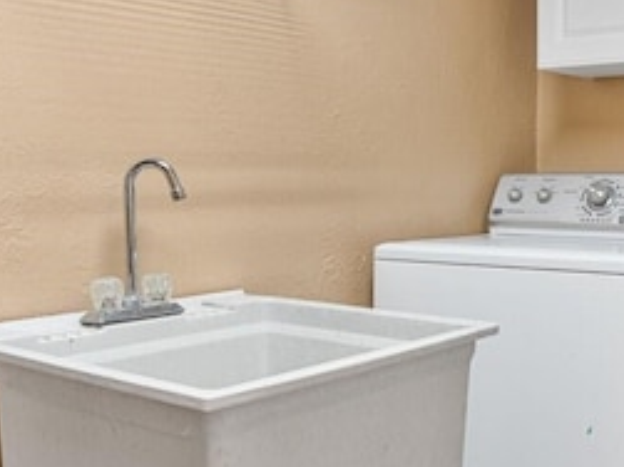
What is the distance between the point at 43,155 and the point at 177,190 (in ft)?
0.75

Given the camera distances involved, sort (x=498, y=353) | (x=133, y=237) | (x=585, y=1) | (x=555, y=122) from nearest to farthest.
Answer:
1. (x=133, y=237)
2. (x=498, y=353)
3. (x=585, y=1)
4. (x=555, y=122)

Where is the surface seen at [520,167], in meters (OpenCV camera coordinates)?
(0.65, -0.20, 2.62)

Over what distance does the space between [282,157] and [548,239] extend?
0.78 metres

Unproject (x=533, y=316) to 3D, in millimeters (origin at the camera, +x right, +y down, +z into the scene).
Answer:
(470, 176, 1805)

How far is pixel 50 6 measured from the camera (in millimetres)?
1562

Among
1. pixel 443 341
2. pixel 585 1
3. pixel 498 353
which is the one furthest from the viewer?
pixel 585 1

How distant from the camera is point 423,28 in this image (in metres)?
2.25

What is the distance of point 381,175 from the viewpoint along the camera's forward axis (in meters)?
2.16

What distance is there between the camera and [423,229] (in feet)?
7.49

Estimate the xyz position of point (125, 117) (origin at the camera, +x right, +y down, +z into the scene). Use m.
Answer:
(-0.33, -0.21, 1.66)

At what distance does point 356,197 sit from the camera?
6.88ft

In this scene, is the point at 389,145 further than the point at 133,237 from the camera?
Yes

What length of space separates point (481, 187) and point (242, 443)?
59.7 inches

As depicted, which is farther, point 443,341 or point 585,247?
point 585,247

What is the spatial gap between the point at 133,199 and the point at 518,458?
96 centimetres

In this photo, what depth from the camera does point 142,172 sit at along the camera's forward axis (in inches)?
66.5

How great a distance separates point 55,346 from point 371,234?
0.91 metres

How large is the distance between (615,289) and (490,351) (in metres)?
0.33

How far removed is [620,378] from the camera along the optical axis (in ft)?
5.53

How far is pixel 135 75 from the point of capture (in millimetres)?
1676

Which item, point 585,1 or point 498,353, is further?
point 585,1

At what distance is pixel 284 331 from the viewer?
1.67 m
